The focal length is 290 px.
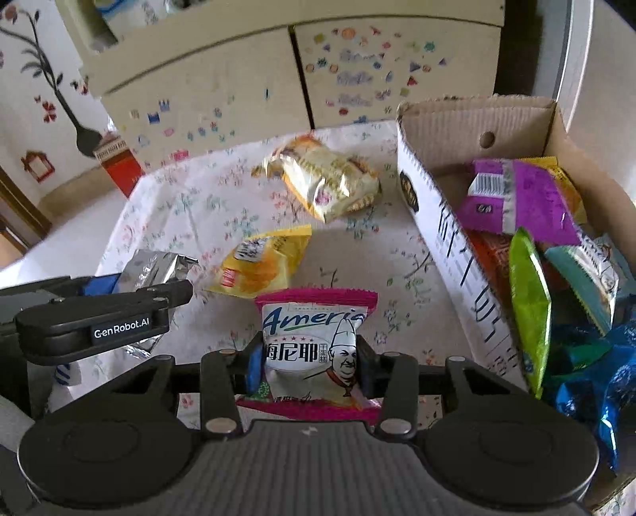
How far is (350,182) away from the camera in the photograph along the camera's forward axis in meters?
0.232

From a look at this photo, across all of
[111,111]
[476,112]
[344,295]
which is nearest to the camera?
[344,295]

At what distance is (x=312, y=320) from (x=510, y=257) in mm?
98

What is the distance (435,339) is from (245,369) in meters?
0.140

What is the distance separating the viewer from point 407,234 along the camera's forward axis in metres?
0.237

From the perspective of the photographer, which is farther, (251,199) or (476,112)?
(251,199)

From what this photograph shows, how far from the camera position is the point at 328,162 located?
9.41 inches

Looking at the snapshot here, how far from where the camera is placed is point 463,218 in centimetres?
17.7

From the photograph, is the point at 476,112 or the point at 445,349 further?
the point at 476,112

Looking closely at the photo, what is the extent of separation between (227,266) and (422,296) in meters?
0.145

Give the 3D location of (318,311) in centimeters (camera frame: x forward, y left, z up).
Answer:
(13.0, -0.4, -1.8)

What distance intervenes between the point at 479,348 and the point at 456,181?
0.163 m

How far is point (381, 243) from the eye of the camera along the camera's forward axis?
0.238m

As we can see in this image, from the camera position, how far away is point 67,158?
78.6 cm

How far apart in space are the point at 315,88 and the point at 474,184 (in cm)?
23.6

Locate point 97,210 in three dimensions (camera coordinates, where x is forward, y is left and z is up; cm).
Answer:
(89.0, 79.7, 22.7)

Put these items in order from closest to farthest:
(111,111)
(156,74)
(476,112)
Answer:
(476,112), (156,74), (111,111)

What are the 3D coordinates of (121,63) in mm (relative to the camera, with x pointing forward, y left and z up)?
(240, 232, 256)

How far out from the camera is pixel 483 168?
7.36 inches

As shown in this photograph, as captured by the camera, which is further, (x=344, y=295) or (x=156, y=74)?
(x=156, y=74)

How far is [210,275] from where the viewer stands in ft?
0.825

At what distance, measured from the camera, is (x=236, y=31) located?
0.240m

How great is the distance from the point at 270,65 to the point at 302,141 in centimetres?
12.3
